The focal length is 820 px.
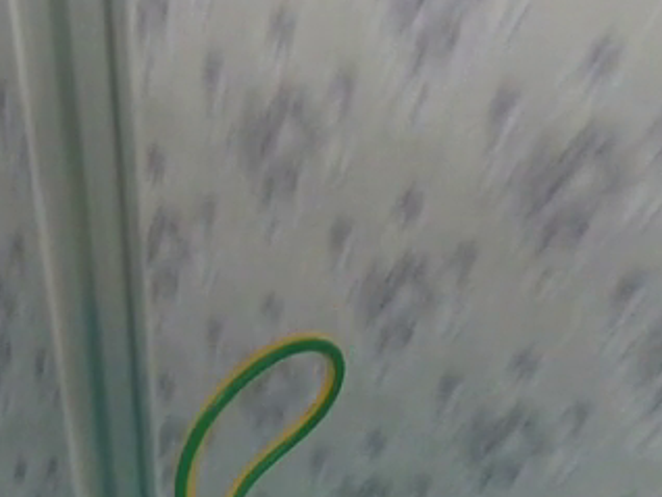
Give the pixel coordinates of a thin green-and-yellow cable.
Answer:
[265, 391]

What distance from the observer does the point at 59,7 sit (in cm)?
32.4

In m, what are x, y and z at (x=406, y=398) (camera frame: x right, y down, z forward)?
(0.035, 0.071, 0.389)

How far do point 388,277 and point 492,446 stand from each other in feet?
0.318

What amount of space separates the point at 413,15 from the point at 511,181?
0.240 feet

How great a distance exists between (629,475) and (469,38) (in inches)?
8.01

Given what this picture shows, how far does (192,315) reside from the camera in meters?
0.403

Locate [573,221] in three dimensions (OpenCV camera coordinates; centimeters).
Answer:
(9.1, -0.9, 33.2)

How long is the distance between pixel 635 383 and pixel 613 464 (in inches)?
1.73

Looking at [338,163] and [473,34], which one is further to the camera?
[338,163]

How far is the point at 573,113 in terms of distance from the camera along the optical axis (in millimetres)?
316

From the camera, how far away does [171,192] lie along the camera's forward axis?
375 millimetres

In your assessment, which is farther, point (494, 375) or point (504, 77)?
point (494, 375)

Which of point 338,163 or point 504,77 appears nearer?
point 504,77

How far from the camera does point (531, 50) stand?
311 mm

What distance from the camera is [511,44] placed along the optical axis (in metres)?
0.311

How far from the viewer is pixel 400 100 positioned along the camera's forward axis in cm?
33.0

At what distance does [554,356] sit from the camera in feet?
1.179
